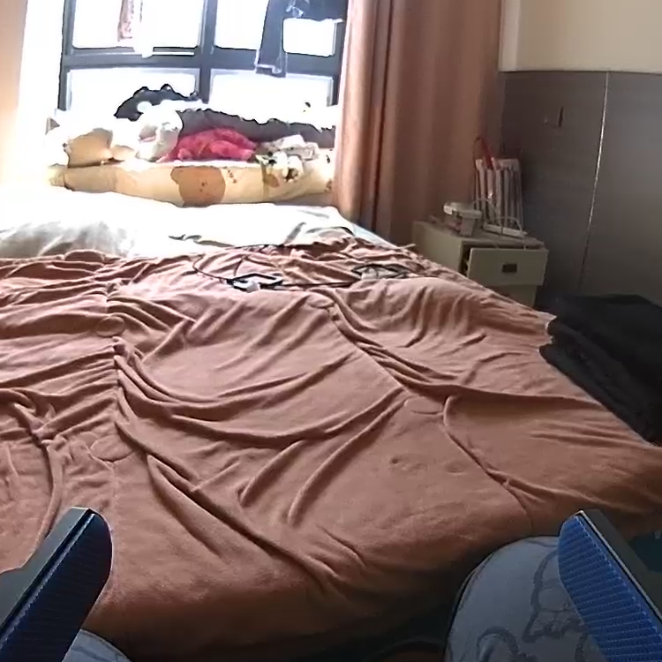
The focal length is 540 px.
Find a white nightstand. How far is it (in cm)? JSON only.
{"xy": [508, 264], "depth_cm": 192.3}
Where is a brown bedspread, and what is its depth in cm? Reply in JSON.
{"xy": [297, 459], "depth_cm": 55.5}
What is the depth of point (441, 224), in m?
2.041
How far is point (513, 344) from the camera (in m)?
0.907
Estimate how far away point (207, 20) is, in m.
2.317
